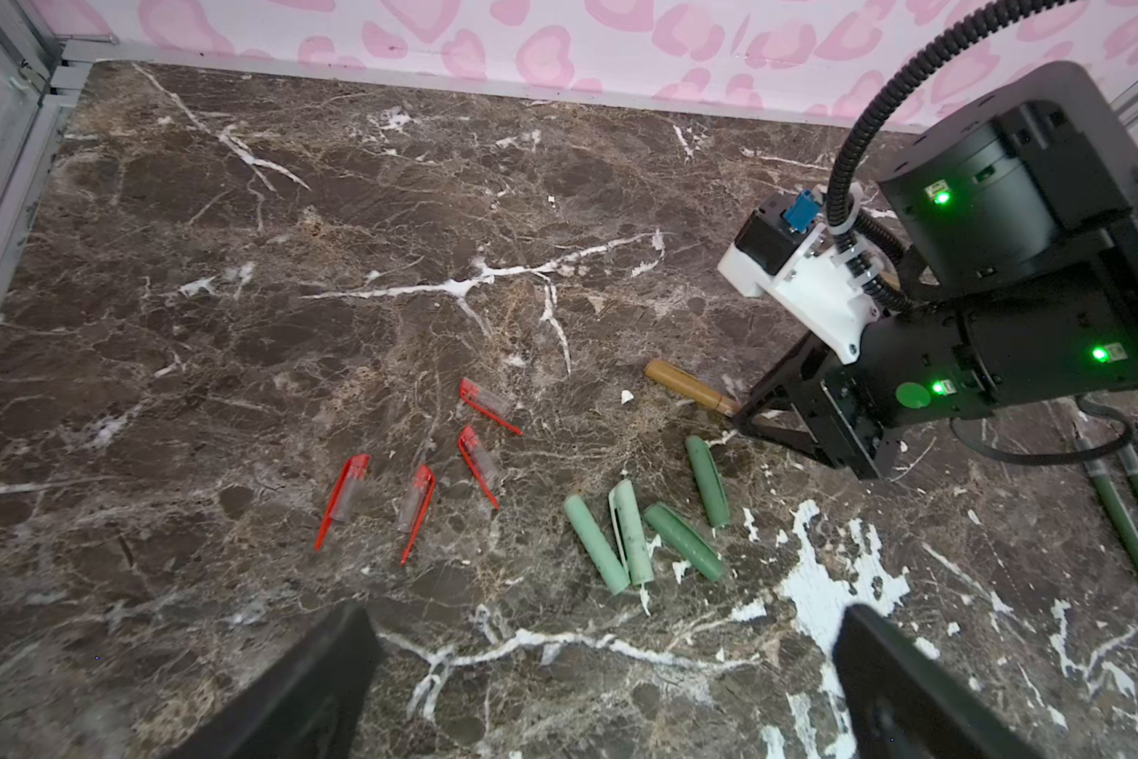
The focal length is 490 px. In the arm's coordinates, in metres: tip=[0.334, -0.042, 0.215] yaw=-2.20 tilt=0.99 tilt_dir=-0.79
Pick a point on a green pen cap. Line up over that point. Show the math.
Green pen cap: at (702, 463)
Spot straight below the gripper: (508, 640)
Offset right in the image ≈ 0.121 m
Offset up in the image ≈ 0.097 m
Image right, in the arm's axes = (cos(yaw), sin(yaw)) = (cos(-2.20), sin(-2.20)) = (-0.589, -0.808)
Image up, in the arm's axes = (-sin(yaw), cos(yaw)) = (0.808, -0.589)
Move = offset right × image right + offset up × image up = 0.121 × (-0.589, -0.808) + 0.097 × (0.808, -0.589) = (0.007, -0.155) m
Target = tip + move = (0.334, -0.042) + (0.007, -0.155) = (0.341, -0.197) m
Length of the move = √(0.007² + (-0.155)²) = 0.155 m
Lined up to begin with (within 0.02 m)? 0.155 ≥ 0.02, so no
